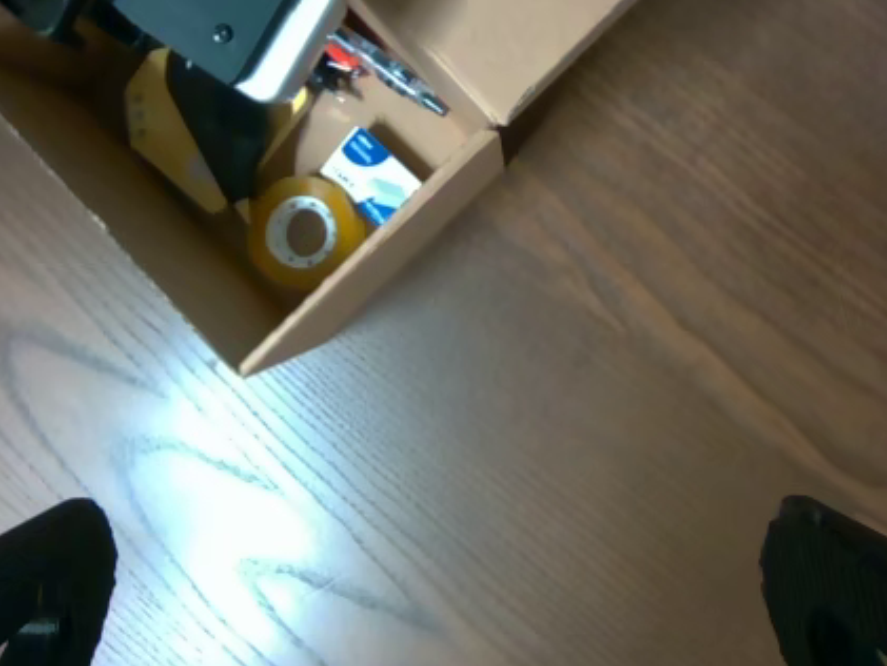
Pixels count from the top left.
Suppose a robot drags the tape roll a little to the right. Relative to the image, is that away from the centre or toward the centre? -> toward the centre
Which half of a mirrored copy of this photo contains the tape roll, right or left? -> right
